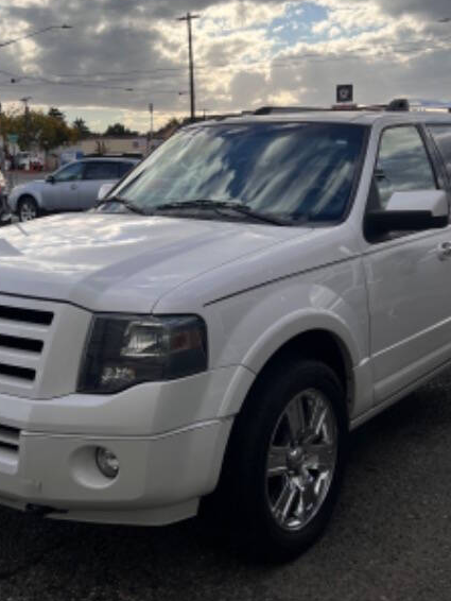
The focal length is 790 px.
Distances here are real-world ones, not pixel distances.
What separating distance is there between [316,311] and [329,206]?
2.20 ft

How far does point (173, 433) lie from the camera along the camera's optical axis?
267 cm

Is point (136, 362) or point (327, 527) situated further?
point (327, 527)

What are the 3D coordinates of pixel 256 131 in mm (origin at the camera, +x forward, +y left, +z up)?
(4204, -166, 912)

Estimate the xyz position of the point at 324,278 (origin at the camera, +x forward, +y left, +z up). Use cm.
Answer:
(330, -41, 9)

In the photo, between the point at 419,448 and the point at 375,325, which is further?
the point at 419,448

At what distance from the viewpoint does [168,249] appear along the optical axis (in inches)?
122

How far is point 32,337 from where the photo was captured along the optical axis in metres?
2.74

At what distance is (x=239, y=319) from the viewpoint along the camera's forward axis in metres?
2.87

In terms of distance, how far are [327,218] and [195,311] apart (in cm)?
111

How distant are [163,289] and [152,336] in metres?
0.17

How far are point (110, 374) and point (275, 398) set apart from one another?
2.14 feet

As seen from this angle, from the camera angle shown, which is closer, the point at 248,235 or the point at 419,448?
the point at 248,235

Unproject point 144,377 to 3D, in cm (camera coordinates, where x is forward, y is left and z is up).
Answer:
(266, 27, -25)

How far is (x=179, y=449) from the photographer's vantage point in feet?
8.84

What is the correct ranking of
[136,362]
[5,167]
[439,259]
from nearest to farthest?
[136,362], [439,259], [5,167]

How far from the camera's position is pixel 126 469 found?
2658mm

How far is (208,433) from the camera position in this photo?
276 cm

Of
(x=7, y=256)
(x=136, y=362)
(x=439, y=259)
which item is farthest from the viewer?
(x=439, y=259)

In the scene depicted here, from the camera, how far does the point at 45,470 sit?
270 centimetres

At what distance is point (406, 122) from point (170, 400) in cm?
240

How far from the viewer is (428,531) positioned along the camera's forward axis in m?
3.53

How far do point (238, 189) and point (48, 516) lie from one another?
5.85 ft
